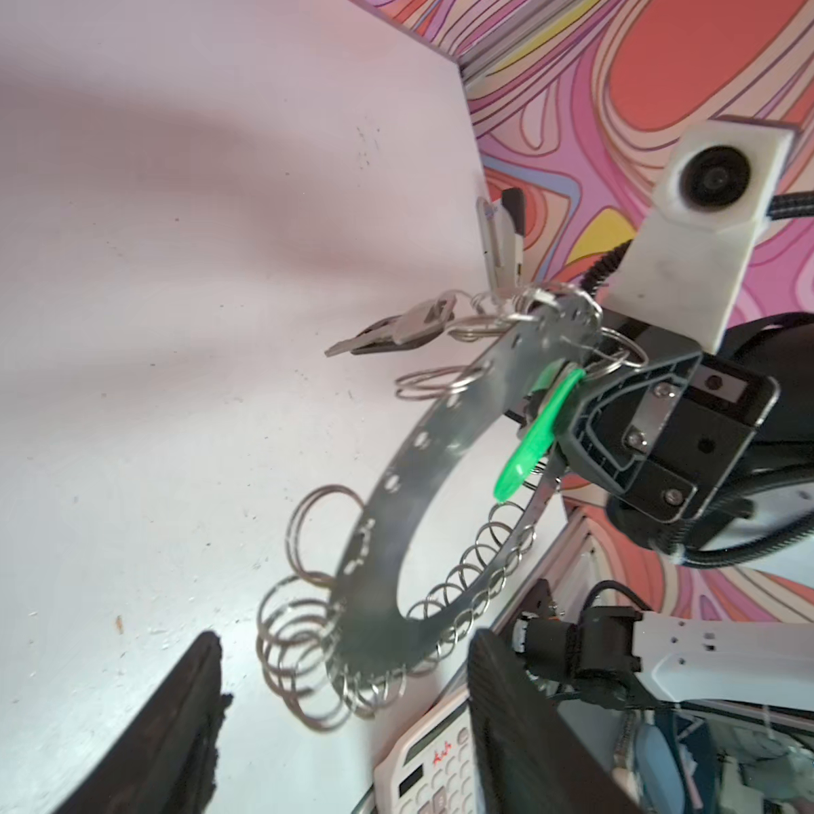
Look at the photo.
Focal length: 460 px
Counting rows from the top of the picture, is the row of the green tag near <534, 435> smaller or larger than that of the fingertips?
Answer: smaller
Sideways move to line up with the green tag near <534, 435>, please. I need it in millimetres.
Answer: 58 mm right
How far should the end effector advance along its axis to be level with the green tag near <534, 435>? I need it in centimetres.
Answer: 5.8 cm
